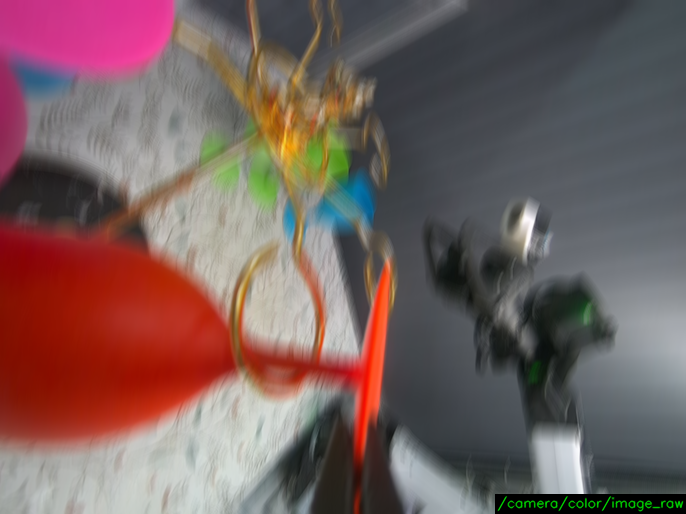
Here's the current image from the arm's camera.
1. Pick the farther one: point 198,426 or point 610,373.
point 610,373
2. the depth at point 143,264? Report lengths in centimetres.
around 11.6 cm
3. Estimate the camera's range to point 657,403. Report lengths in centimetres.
around 57.3 cm
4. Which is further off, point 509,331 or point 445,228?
point 445,228
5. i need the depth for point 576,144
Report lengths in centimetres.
around 59.1 cm
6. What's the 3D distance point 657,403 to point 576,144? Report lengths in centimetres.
around 50.5 cm
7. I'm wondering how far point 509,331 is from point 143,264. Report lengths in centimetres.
around 37.9 cm
